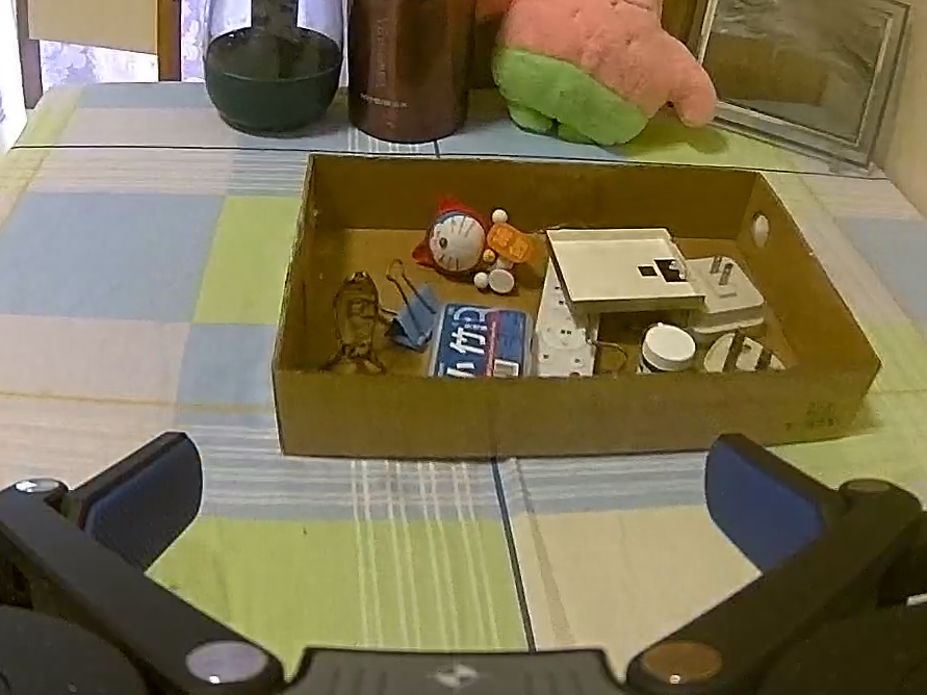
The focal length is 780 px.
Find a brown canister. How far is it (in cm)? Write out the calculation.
Location: (410, 24)
Edges: (348, 23), (474, 23)
Apparent span = 474 - 348 = 126 px
True span: about 10.8 cm
Depth = focal length * true span / apparent span = 780 * 10.8 / 126 = 66.9 cm
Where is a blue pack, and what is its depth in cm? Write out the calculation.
Location: (484, 342)
Edges: (433, 338), (527, 348)
Apparent span = sqrt((527 - 433)^2 + (348 - 338)^2) = 95 px
True span: about 5.3 cm
Depth = focal length * true span / apparent span = 780 * 5.3 / 95 = 43.5 cm
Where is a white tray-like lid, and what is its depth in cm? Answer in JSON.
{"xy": [615, 264], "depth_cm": 50.9}
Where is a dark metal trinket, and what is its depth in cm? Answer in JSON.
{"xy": [356, 323], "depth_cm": 47.9}
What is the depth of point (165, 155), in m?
0.623
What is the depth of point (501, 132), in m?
0.702
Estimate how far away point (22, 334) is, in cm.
43.8
